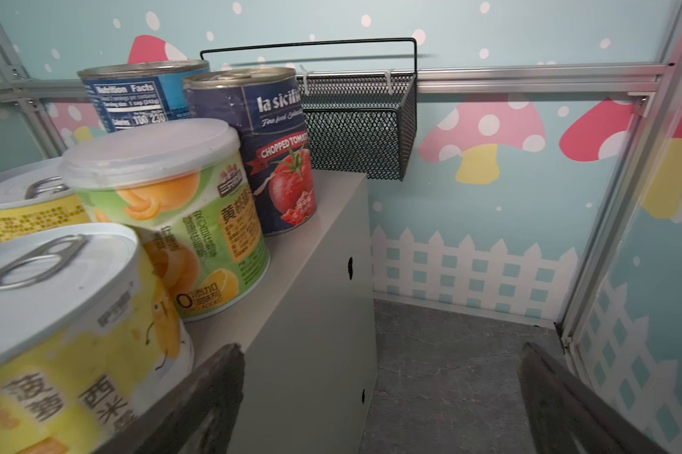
The gap between the jaw tips and the dark blue can at (x=251, y=97) is about 0.16 meters.
To line the gripper up with the yellow can at (x=89, y=351), it needs to move 0.09 meters left.
The gap between the jaw tips and the basket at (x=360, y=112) is about 0.25 meters.
